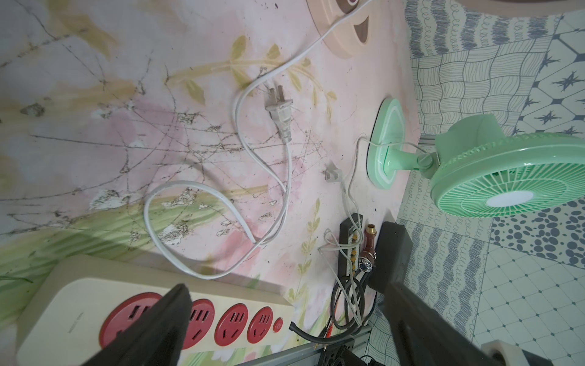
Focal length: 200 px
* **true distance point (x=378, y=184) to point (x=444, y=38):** 393mm
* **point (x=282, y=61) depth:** 232mm
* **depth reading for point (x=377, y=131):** 451mm
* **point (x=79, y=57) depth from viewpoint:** 118mm
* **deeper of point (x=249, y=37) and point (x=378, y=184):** Point (x=378, y=184)
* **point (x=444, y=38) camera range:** 525mm
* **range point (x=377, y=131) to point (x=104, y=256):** 471mm
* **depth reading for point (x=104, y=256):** 143mm
